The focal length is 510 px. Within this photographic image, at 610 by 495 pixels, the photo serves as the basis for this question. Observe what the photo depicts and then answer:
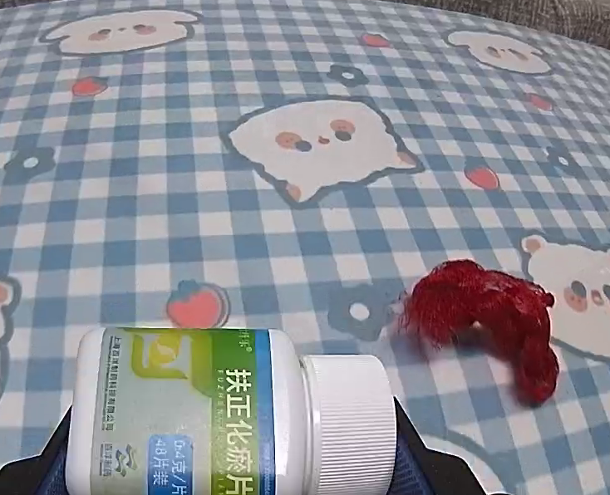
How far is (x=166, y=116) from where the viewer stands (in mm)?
289

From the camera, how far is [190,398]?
93 millimetres

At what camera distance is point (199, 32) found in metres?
0.36

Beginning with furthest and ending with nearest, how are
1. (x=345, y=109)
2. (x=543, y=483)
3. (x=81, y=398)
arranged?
(x=345, y=109), (x=543, y=483), (x=81, y=398)

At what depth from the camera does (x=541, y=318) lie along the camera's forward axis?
204 mm

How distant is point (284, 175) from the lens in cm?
26.9

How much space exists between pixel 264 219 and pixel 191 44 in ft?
0.60

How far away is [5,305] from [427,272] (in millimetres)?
194

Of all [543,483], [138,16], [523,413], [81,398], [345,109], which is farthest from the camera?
[138,16]

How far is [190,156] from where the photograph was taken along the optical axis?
0.27m

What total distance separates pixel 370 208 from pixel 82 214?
145 mm

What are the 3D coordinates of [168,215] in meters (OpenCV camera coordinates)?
(-0.065, -0.016, 0.238)

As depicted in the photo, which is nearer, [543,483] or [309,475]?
[309,475]

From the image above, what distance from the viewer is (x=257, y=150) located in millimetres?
279

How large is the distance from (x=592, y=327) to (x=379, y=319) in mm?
124

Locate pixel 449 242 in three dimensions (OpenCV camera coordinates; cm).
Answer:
(7.5, -0.3, 25.8)

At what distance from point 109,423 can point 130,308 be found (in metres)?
0.12

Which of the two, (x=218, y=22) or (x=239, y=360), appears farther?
(x=218, y=22)

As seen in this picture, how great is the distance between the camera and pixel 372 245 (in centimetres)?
24.7

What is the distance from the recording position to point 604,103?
1.383 ft

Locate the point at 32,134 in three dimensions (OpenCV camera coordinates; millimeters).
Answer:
(-156, -69, 264)

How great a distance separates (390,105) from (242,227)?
0.15 metres
